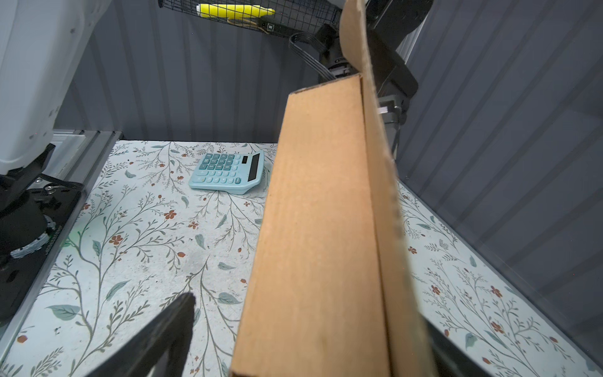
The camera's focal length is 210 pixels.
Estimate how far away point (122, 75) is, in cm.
47.1
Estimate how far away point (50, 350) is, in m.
0.212
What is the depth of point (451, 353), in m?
0.064
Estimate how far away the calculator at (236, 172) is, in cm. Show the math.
Physical span ≈ 14.6 cm
Edge pixels: (191, 175), (262, 171)
Span in pixels = √((262 − 191)² + (175 − 171)²) = 71 px
Distance from the camera = focal length × physical span / span in pixels = 210 × 14.6 / 71 = 43.2 cm
